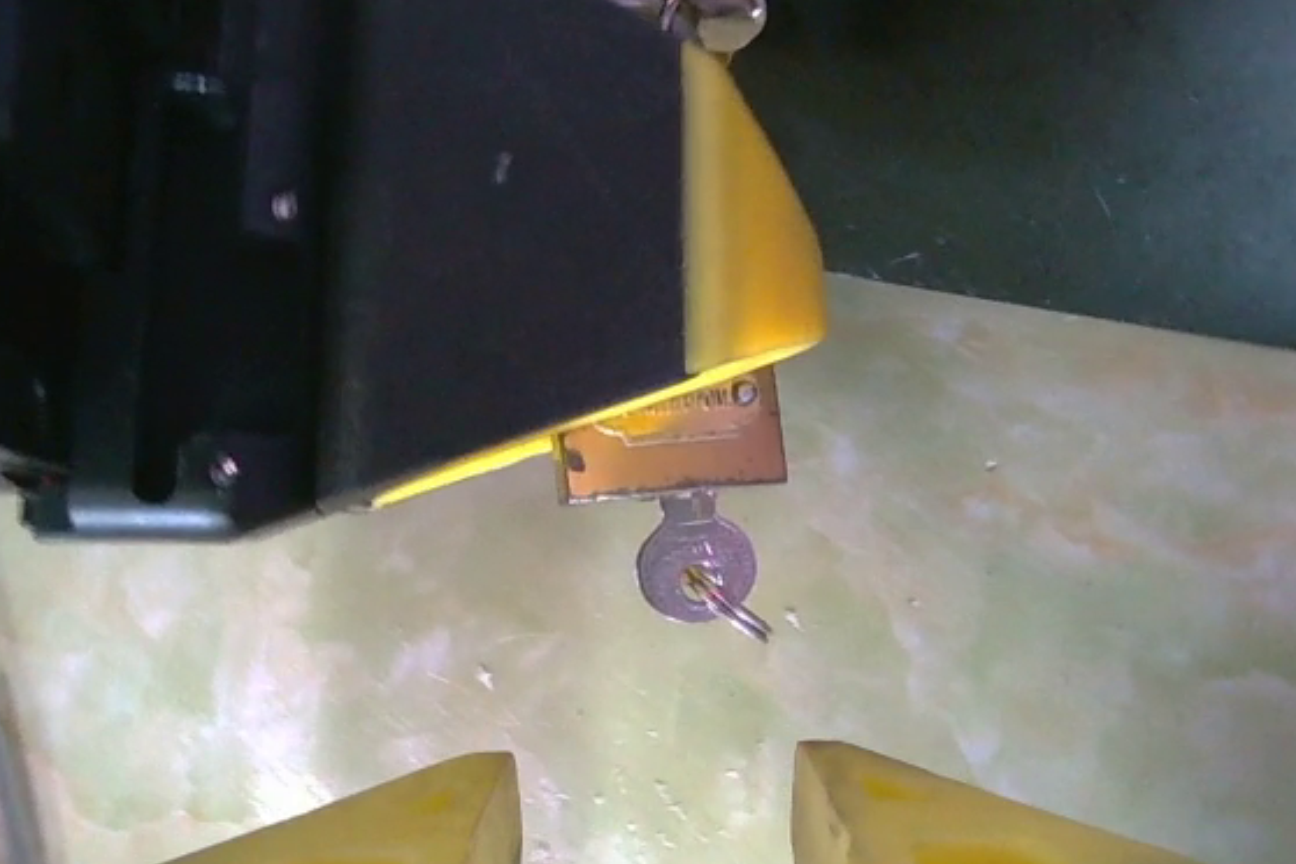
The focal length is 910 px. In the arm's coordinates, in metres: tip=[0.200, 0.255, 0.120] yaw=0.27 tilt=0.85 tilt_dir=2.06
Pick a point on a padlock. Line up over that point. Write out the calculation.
Padlock: pixel (670, 435)
Where the gripper would land: (781, 795)
Error right in the image ≈ 0.001 m
Error up in the image ≈ 0.042 m
Image right, in the arm's axes = (cos(yaw), sin(yaw)) = (cos(0.27), sin(0.27)) = (0.964, 0.267)
Image up, in the arm's axes = (-sin(yaw), cos(yaw)) = (-0.267, 0.964)
Move = error right * image right + error up * image up = 0.001 * (0.964, 0.267) + 0.042 * (-0.267, 0.964) = (-0.010, 0.041) m
Target = tip + move = (0.200, 0.255) + (-0.010, 0.041) = (0.190, 0.296) m
Distance to move = sqrt((-0.010)^2 + 0.041^2) = 0.042 m
Already lined up (within 0.02 m)? 0.042 >= 0.02, so no
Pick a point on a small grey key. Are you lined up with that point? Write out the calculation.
Small grey key: pixel (695, 570)
Where the gripper would land: (781, 795)
Error right in the image ≈ 0.001 m
Error up in the image ≈ 0.028 m
Image right, in the arm's axes = (cos(yaw), sin(yaw)) = (cos(0.27), sin(0.27)) = (0.964, 0.267)
Image up, in the arm's axes = (-sin(yaw), cos(yaw)) = (-0.267, 0.964)
Move = error right * image right + error up * image up = 0.001 * (0.964, 0.267) + 0.028 * (-0.267, 0.964) = (-0.007, 0.027) m
Target = tip + move = (0.200, 0.255) + (-0.007, 0.027) = (0.193, 0.282) m
Distance to move = sqrt((-0.007)^2 + 0.027^2) = 0.028 m
Lined up (within 0.02 m)? 0.028 >= 0.02, so no
